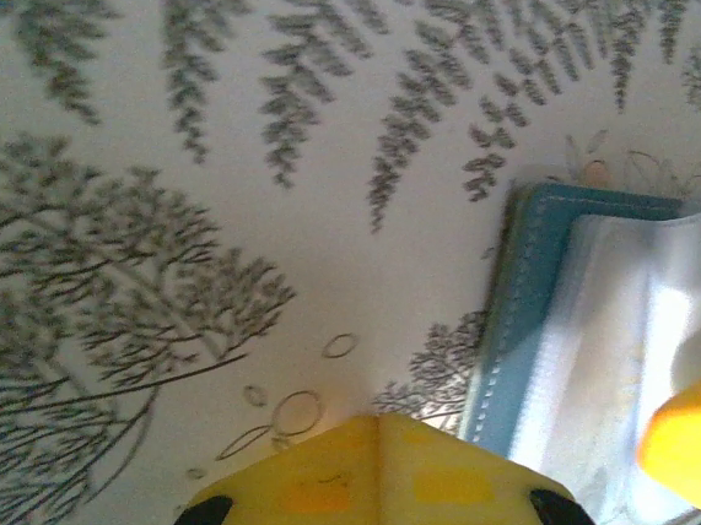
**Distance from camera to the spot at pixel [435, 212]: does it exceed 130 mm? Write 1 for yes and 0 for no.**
0

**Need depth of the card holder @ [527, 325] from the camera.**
100 mm

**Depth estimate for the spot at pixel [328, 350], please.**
83 mm

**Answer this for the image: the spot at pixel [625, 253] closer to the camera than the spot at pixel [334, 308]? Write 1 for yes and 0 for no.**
0

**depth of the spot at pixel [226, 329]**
72 mm

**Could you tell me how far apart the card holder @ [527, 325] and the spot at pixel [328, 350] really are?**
45 mm

